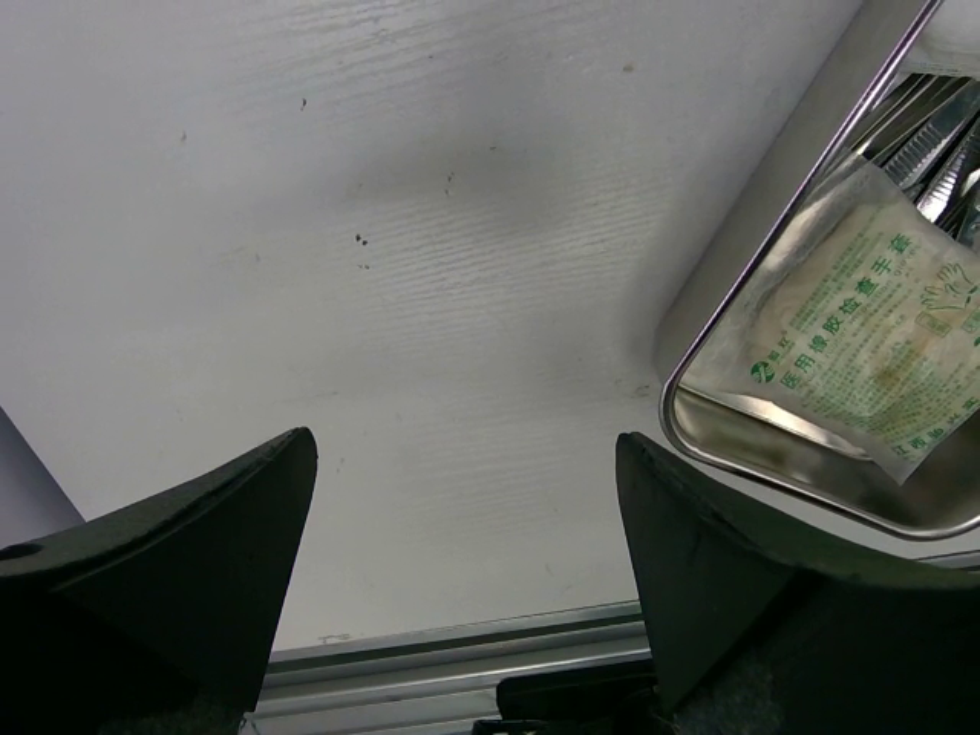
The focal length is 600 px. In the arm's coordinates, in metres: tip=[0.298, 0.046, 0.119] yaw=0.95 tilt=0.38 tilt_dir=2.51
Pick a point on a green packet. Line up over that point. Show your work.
Green packet: at (852, 329)
Spot straight below the gripper: (478, 288)
Gap right in the picture: about 0.139 m
Gap up in the picture: about -0.005 m
Picture right, in the arm's axes = (cos(yaw), sin(yaw)) = (cos(0.95), sin(0.95)) = (0.582, 0.813)
Picture up, in the arm's axes = (-sin(yaw), cos(yaw)) = (-0.813, 0.582)
Move = gap right * picture right + gap up * picture up = 0.139 * (0.582, 0.813) + (-0.005) * (-0.813, 0.582) = (0.085, 0.110) m
Target = tip + move = (0.298, 0.046) + (0.085, 0.110) = (0.383, 0.156) m
Distance to move = sqrt(0.085^2 + 0.110^2) = 0.139 m
Lined up before moving (within 0.02 m)? 0.139 >= 0.02, so no
